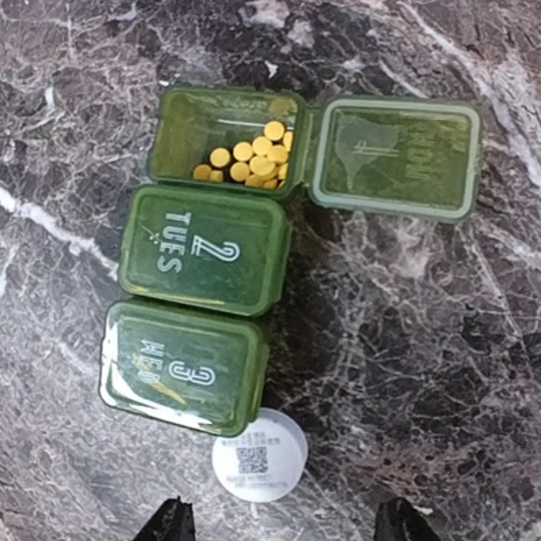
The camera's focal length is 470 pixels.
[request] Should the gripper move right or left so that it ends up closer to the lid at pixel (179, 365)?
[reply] left
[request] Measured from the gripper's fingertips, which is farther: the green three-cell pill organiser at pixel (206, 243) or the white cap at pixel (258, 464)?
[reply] the green three-cell pill organiser
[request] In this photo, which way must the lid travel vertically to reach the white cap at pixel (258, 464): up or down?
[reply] down
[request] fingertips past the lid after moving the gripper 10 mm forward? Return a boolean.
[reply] false
